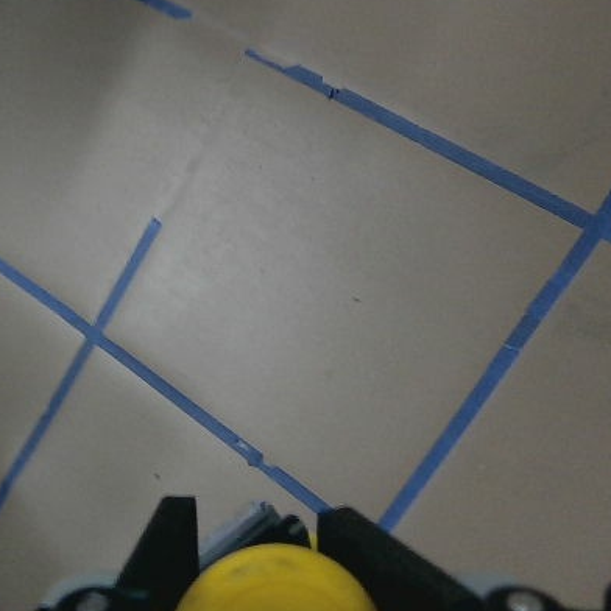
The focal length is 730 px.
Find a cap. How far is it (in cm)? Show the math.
Position in the image: (279, 600)
Edge pixels: (183, 596), (370, 596)
Apparent size = 370 - 183 = 187 px
Physical size ~ 3.4 cm
Distance = focal length * physical size / apparent size = 730 * 3.4 / 187 = 13.3 cm
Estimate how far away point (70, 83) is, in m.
0.563
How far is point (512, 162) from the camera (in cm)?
43.4
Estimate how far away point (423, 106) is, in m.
0.455
